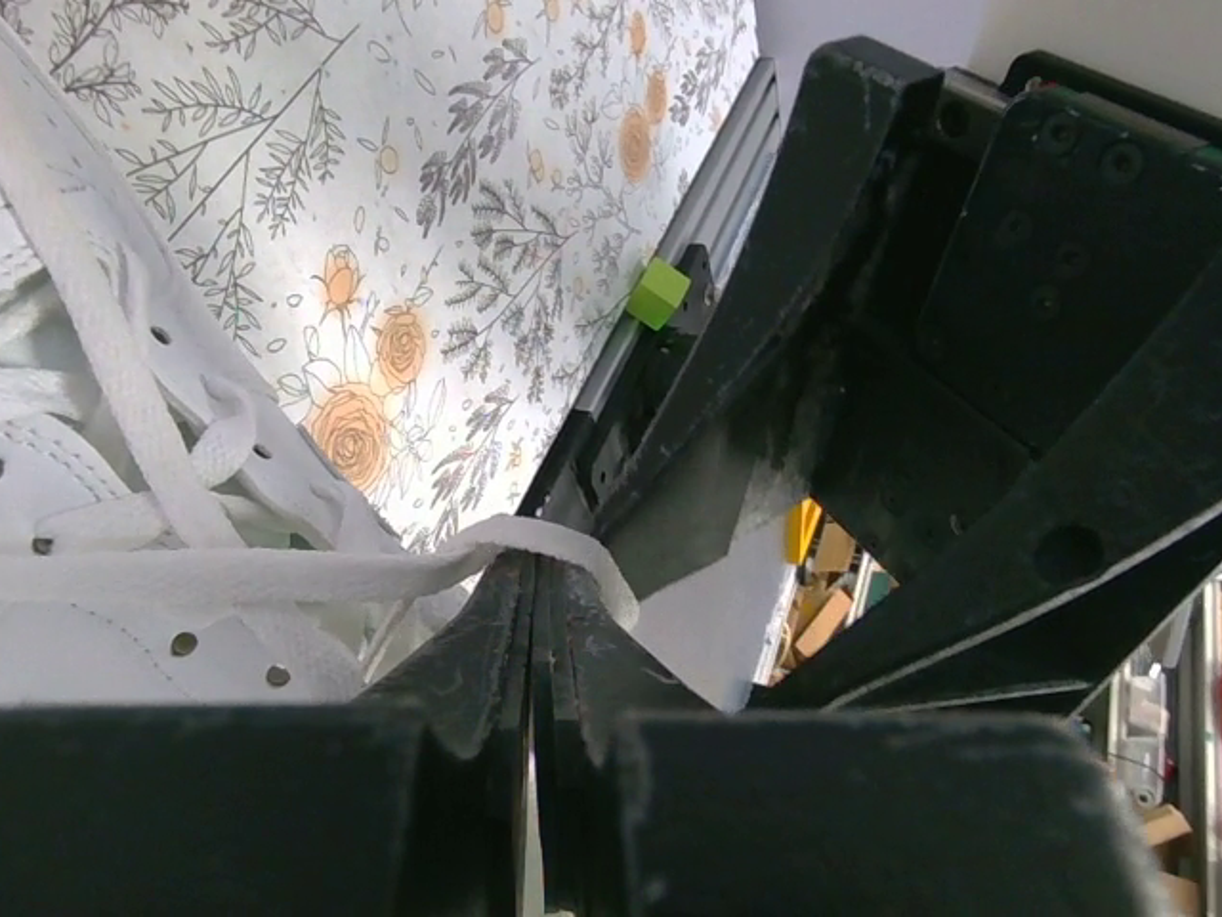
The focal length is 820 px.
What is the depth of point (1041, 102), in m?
0.116
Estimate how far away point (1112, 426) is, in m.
0.106
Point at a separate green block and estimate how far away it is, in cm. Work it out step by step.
Location: (661, 287)
Edge pixels: (639, 321), (674, 269)
Span in the image = √((674 - 639)² + (321 - 269)²) = 63 px
Physical span ≈ 3.7 cm
Depth = focal length · physical span / span in the image = 820 · 3.7 / 63 = 48.2 cm
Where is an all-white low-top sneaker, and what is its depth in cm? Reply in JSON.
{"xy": [48, 507], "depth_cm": 11.7}
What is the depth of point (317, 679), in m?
0.135
